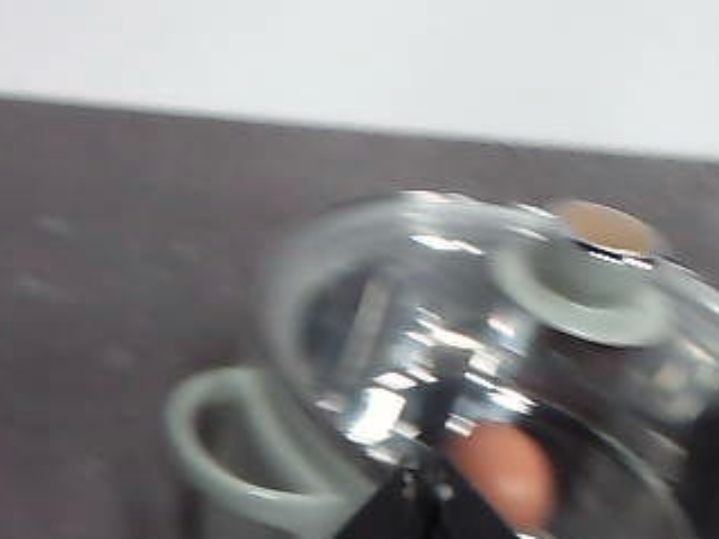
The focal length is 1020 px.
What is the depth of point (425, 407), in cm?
47.5
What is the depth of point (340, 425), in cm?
32.4
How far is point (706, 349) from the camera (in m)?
0.458
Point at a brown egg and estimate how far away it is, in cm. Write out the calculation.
Location: (502, 459)
Edge pixels: (475, 431), (551, 514)
Size in the image = √((551 − 475)² + (514 − 431)²) = 113 px
True size ≈ 4.4 cm
Distance = focal length × true size ÷ size in the image = 1020 × 4.4 ÷ 113 = 39.7 cm
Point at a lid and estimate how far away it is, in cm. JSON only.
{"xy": [437, 320], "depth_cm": 47.7}
